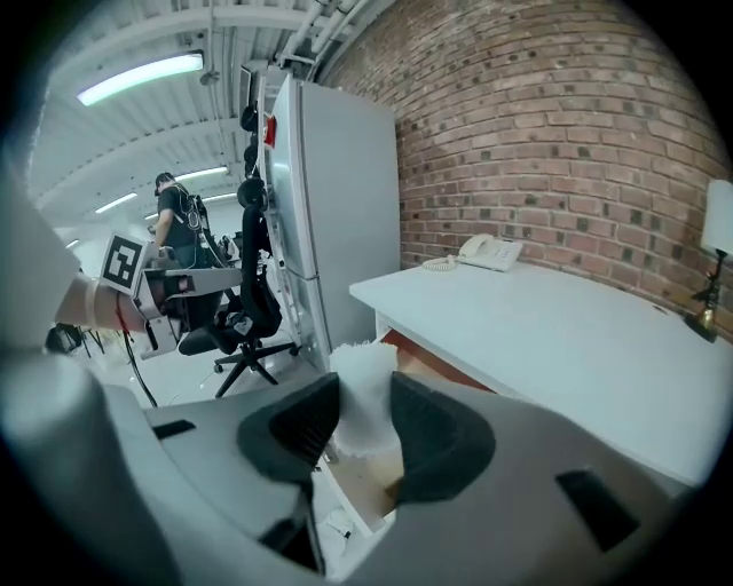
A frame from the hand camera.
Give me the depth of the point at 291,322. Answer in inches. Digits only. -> 48.1
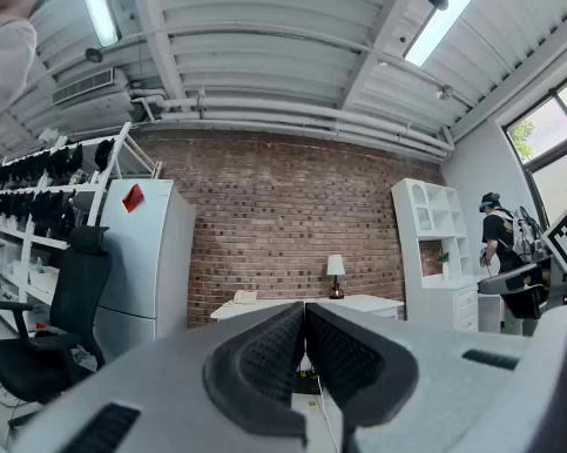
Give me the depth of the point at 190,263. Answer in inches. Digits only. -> 58.3
